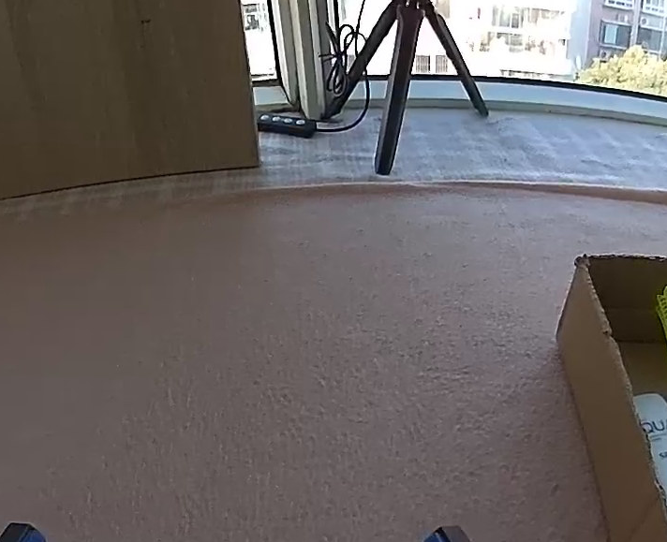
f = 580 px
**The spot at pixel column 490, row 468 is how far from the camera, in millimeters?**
The depth is 278 mm.

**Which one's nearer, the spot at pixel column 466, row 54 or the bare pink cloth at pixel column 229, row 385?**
That would be the bare pink cloth at pixel column 229, row 385.

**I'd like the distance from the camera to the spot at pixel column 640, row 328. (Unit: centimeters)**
It's roughly 33.6 cm from the lens.

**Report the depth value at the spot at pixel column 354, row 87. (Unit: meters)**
Approximately 0.583 m.

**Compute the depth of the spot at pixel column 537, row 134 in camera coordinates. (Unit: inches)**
It's about 23.5 in away.

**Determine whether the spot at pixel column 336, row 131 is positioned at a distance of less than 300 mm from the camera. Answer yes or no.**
no

